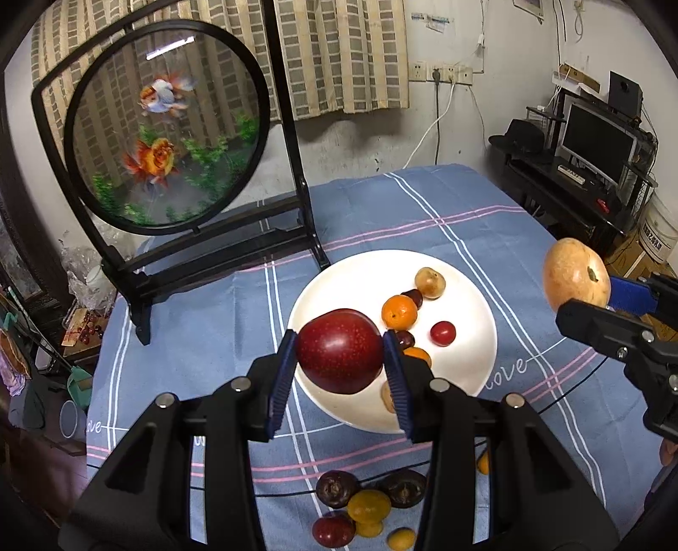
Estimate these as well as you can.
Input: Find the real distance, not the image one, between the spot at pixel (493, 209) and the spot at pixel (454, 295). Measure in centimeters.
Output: 25.3
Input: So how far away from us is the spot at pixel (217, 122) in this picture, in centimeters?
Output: 26.2
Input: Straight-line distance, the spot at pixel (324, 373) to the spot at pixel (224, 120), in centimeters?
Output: 31.2
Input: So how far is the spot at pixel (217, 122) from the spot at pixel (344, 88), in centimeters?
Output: 60.4
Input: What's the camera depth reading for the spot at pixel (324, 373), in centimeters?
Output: 10.1
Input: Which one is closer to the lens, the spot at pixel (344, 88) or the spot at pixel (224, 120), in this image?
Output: spot at pixel (224, 120)
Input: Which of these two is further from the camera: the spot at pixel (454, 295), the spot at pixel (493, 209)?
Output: spot at pixel (493, 209)
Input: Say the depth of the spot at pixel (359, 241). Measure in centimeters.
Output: 43.9
